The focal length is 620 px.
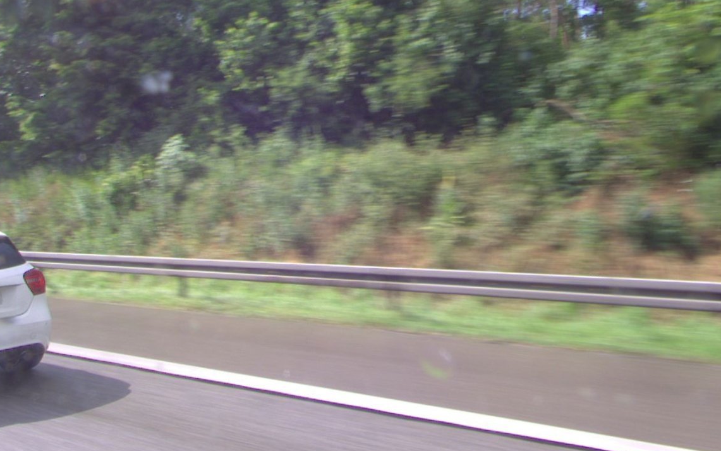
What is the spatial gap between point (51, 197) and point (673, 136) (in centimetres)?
1701

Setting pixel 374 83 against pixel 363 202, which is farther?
pixel 374 83

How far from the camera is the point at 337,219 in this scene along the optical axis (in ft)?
43.3

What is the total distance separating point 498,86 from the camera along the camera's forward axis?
15.4 metres

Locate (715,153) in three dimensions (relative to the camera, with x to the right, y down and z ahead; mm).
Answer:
(6370, -1263, 11787)

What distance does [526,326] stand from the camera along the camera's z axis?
27.3 feet

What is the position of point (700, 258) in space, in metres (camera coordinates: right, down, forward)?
(5.32, 0.49, 10.31)

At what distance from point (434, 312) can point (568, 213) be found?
11.3 feet

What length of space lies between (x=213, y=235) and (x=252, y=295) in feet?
11.7

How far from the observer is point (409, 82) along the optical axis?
15039 mm

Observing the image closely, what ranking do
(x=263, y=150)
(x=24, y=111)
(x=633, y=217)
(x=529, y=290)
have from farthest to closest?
1. (x=24, y=111)
2. (x=263, y=150)
3. (x=633, y=217)
4. (x=529, y=290)

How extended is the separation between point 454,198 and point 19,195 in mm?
15294

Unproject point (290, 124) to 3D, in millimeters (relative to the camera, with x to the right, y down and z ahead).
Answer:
(-2007, -2746, 17452)

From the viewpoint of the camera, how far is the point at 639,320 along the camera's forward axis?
9.39 meters

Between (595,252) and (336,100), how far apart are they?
898cm

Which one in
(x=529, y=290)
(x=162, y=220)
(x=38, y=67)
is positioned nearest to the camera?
(x=529, y=290)

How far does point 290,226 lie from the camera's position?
13.1m

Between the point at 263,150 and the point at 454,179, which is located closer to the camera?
the point at 454,179

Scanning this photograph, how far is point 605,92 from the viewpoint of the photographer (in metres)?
14.2

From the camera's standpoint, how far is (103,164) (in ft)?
66.2

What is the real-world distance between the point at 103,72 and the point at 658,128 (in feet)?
52.9

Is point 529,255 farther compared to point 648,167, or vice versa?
point 648,167

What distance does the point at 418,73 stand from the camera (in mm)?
14480
